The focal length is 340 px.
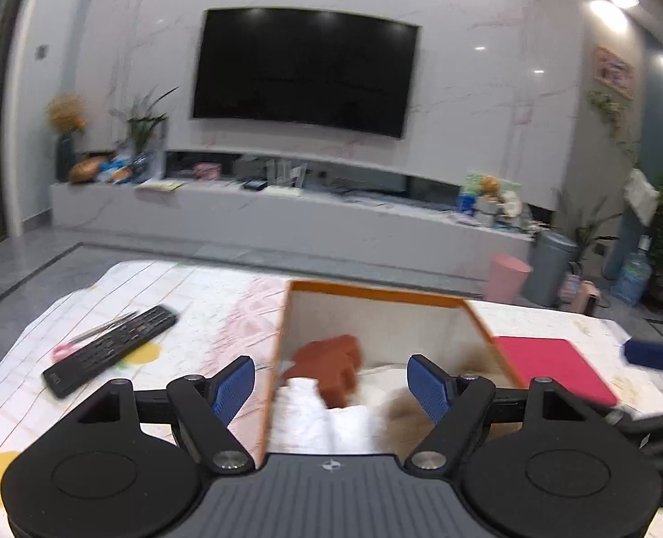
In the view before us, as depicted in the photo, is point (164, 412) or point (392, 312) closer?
point (164, 412)

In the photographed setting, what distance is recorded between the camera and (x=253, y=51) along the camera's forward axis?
1.53 meters

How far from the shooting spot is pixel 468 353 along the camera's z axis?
0.35 meters

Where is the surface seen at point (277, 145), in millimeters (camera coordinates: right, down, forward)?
(-308, -710, 1847)

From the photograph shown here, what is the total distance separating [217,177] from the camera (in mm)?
1921

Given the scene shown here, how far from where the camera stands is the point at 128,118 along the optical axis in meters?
1.75

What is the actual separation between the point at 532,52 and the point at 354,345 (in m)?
2.24

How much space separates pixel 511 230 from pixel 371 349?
178.1cm

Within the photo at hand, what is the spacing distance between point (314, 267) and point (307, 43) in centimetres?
121.1

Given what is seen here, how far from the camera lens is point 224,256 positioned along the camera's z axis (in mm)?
1698

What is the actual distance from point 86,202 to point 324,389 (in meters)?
2.17

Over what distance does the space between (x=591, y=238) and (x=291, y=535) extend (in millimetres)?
2536

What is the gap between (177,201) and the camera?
1724 millimetres

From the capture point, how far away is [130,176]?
1732 mm

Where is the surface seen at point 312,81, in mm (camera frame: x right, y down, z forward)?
(-98, -997, 1605)

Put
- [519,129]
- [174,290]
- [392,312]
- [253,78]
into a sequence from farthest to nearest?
[519,129] > [253,78] > [174,290] > [392,312]

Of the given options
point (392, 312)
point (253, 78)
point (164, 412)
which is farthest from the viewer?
point (253, 78)

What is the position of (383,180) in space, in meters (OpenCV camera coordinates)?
(0.306, -0.524, 1.956)

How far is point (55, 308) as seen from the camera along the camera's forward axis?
0.43 metres

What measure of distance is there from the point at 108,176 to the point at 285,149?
1.12 meters

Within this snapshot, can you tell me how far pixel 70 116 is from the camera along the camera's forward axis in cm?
154.7

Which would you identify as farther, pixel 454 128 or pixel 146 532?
pixel 454 128

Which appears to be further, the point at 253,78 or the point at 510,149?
the point at 510,149
